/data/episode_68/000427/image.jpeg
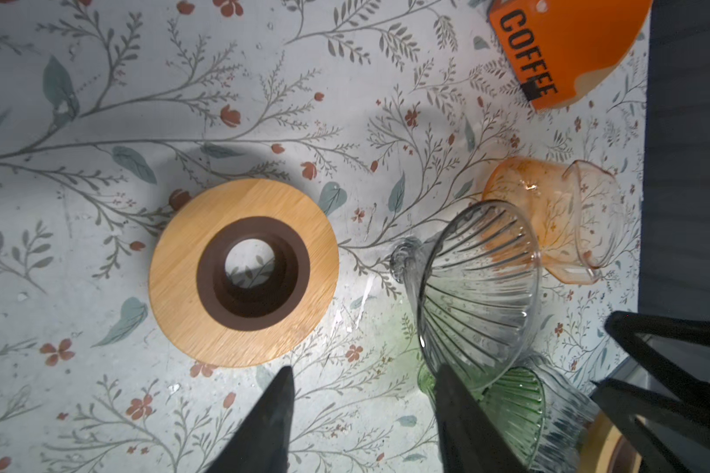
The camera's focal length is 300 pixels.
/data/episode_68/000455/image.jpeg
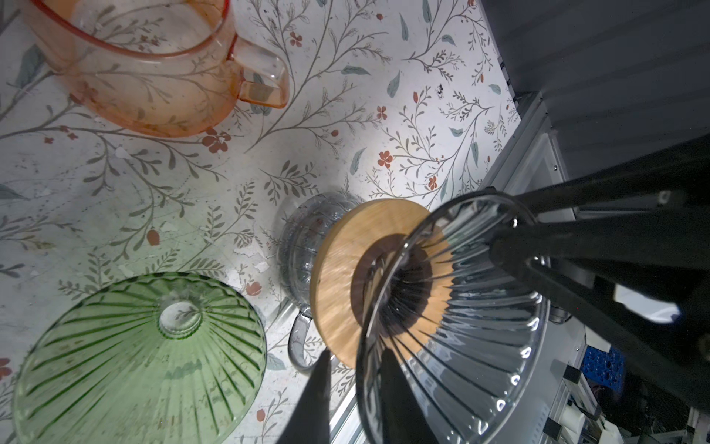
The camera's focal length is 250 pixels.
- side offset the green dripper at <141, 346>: 14 centimetres to the left
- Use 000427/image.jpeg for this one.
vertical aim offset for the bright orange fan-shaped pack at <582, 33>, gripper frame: 10 centimetres up
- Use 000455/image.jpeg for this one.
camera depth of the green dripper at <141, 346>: 16 centimetres
